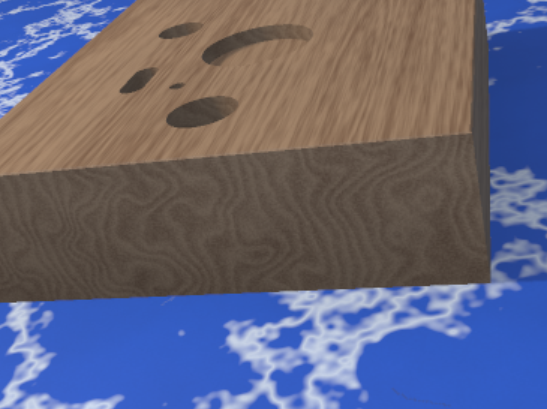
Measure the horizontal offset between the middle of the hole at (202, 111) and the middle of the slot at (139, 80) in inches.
1.9 inches

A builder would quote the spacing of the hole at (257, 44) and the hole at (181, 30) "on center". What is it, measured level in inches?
2.0 inches

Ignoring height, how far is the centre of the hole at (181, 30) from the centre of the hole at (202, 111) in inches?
3.7 inches

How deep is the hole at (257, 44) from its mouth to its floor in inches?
0.2 inches

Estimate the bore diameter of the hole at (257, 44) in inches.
1.6 inches

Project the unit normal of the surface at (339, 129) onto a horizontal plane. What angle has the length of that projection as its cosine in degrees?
90°

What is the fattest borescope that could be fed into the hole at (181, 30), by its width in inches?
0.7 inches

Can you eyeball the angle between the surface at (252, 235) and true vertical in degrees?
0°

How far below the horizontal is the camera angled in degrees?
28°

